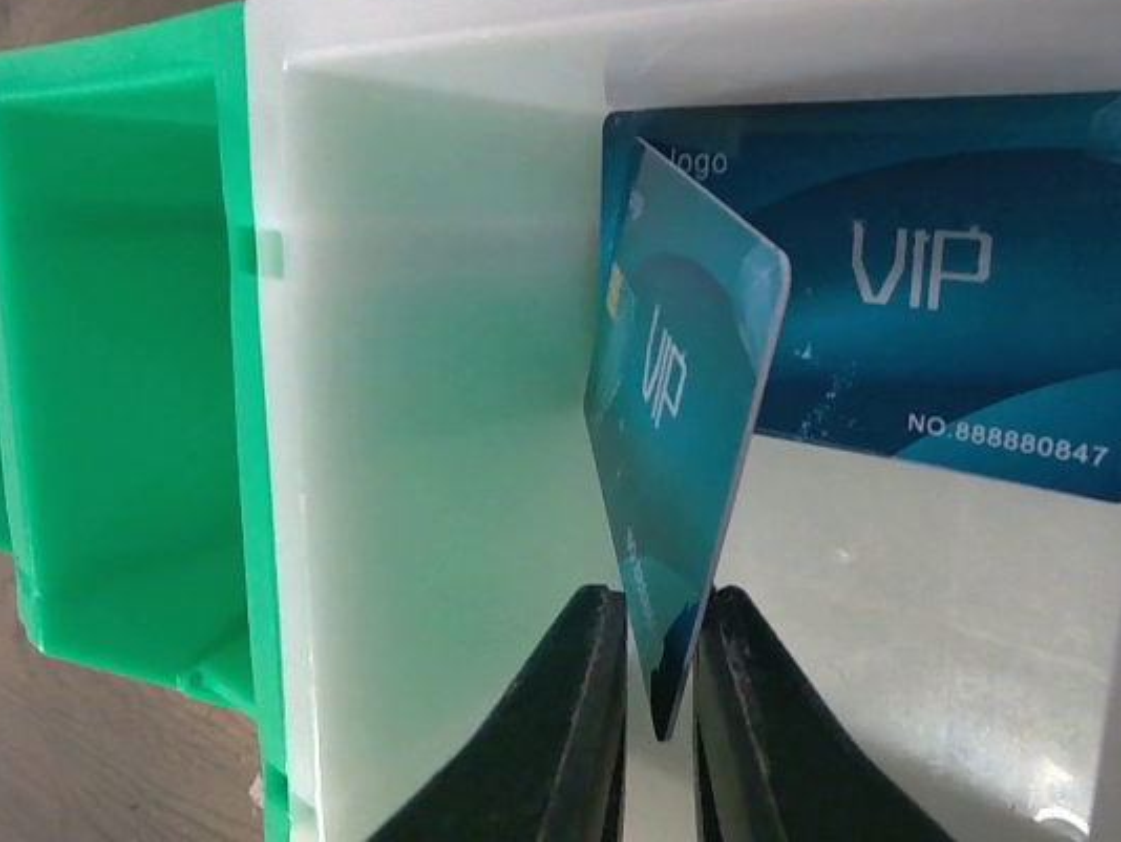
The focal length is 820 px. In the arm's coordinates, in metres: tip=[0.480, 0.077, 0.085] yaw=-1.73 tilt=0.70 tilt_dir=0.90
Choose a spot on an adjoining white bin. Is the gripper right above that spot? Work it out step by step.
Adjoining white bin: pixel (993, 630)
Spot straight below the gripper: (875, 494)
Offset right in the image ≈ 0.021 m
Offset up in the image ≈ -0.020 m
Image right, in the arm's axes = (cos(yaw), sin(yaw)) = (cos(-1.73), sin(-1.73)) = (-0.159, -0.987)
Image up, in the arm's axes = (-sin(yaw), cos(yaw)) = (0.987, -0.159)
Move = offset right × image right + offset up × image up = 0.021 × (-0.159, -0.987) + (-0.020) × (0.987, -0.159) = (-0.023, -0.018) m
Goal = tip + move = (0.480, 0.077) + (-0.023, -0.018) = (0.457, 0.059) m
Length of the move = √((-0.023)² + (-0.018)²) = 0.029 m
Lined up (within 0.02 m)? 0.029 ≥ 0.02, so no
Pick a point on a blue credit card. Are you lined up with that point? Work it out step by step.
Blue credit card: pixel (695, 280)
Spot straight below the gripper: (875, 494)
Offset right in the image ≈ -0.005 m
Offset up in the image ≈ 0.041 m
Image right, in the arm's axes = (cos(yaw), sin(yaw)) = (cos(-1.73), sin(-1.73)) = (-0.159, -0.987)
Image up, in the arm's axes = (-sin(yaw), cos(yaw)) = (0.987, -0.159)
Move = offset right × image right + offset up × image up = -0.005 × (-0.159, -0.987) + 0.041 × (0.987, -0.159) = (0.041, -0.002) m
Goal = tip + move = (0.480, 0.077) + (0.041, -0.002) = (0.521, 0.075) m
Length of the move = √(0.041² + (-0.002)²) = 0.041 m
Lined up (within 0.02 m)? 0.041 ≥ 0.02, so no
